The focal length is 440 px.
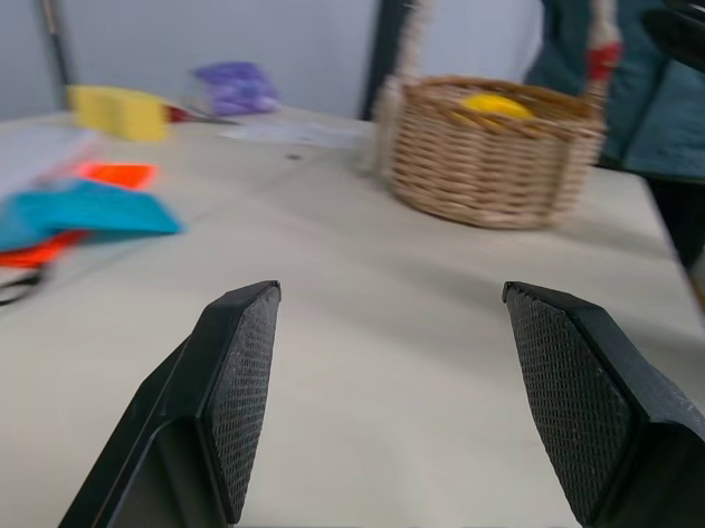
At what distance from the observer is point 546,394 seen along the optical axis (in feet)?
0.272

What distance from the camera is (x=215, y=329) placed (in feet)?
0.239

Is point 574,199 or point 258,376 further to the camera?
point 574,199

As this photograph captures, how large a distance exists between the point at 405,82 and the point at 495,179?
0.143m

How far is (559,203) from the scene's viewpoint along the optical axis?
0.386m

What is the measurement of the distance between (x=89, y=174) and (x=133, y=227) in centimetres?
13.4

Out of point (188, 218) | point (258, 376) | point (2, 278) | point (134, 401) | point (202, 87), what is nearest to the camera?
point (134, 401)

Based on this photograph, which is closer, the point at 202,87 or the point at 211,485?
the point at 211,485

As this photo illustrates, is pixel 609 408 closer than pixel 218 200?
Yes

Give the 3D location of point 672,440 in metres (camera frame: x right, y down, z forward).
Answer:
(0.042, 0.023, 0.057)

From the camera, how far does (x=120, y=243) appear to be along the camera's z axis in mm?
304

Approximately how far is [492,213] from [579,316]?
1.057 feet

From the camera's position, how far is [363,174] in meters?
0.474

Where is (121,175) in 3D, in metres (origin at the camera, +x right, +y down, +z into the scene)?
(-0.212, -0.081, 0.402)

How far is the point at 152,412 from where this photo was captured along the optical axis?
0.198 ft

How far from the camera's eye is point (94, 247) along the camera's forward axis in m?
0.298

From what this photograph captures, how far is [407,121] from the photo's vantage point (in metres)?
0.381

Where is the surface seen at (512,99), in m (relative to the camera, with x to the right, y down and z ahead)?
(0.193, -0.199, 0.529)

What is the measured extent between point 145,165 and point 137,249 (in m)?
0.159

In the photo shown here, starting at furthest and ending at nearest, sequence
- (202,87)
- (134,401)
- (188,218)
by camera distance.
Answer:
(202,87) > (188,218) > (134,401)

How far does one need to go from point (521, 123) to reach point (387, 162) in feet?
0.433

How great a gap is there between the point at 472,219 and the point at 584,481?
33.0cm

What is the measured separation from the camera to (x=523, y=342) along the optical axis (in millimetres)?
96
